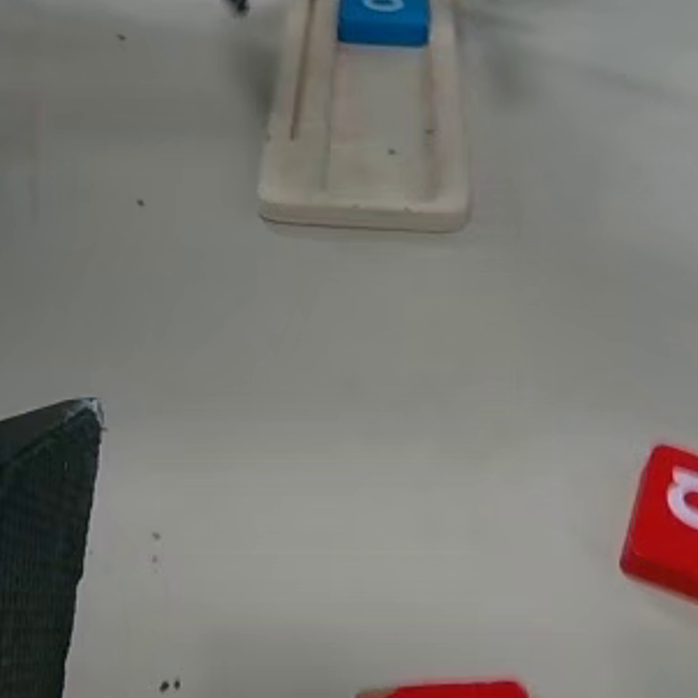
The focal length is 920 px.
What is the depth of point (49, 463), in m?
0.085
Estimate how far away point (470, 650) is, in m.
0.167
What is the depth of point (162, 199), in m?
0.261
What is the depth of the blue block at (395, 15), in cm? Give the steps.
True size ≈ 3.1 cm
Opposite edges: (341, 12), (428, 17)
Size in the image = √((428 − 341)² + (17 − 12)²) = 87 px
Distance = focal length × true size / size in the image = 920 × 3.1 / 87 = 32.8 cm
